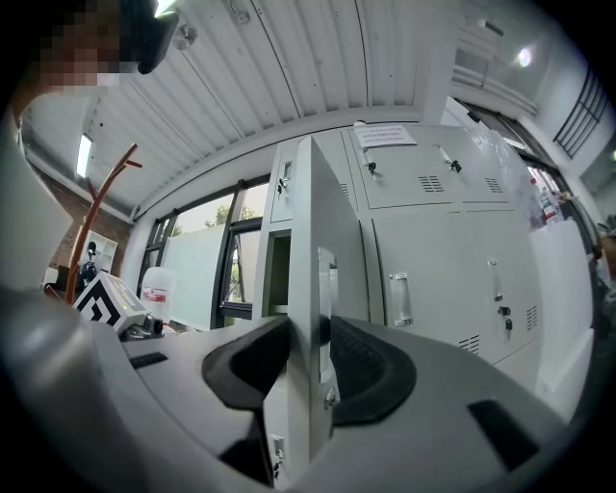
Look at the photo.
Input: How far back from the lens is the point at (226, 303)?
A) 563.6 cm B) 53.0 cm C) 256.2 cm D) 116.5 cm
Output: D
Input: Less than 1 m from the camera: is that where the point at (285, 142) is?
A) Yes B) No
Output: A
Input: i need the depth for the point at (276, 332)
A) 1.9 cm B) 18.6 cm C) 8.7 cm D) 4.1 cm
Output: C
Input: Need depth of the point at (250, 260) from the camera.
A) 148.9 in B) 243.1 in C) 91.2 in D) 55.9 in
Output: D
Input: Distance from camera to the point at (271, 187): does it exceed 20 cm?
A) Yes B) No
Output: A
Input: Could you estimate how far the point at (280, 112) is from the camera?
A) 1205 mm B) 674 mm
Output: A
